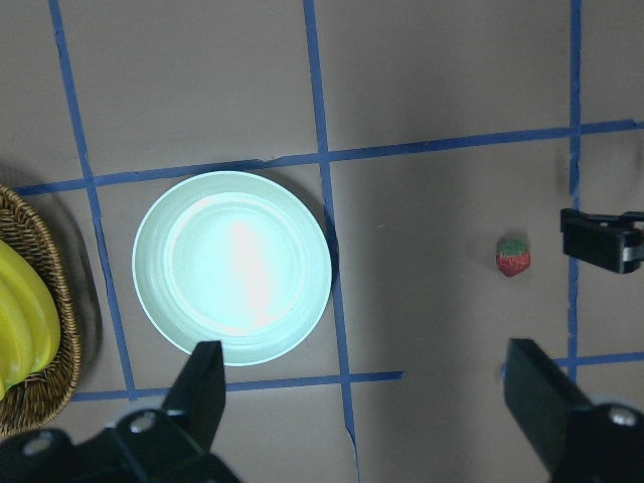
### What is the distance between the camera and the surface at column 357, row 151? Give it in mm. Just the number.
450

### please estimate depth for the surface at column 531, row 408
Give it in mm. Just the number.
126

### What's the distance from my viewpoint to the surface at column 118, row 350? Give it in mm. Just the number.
507

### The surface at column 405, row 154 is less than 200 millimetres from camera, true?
no

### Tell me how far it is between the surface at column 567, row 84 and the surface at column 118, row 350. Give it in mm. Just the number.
523

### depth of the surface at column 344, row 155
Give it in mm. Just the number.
452

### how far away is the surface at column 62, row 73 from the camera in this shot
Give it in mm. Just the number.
445

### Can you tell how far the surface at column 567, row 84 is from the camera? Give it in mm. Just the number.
430

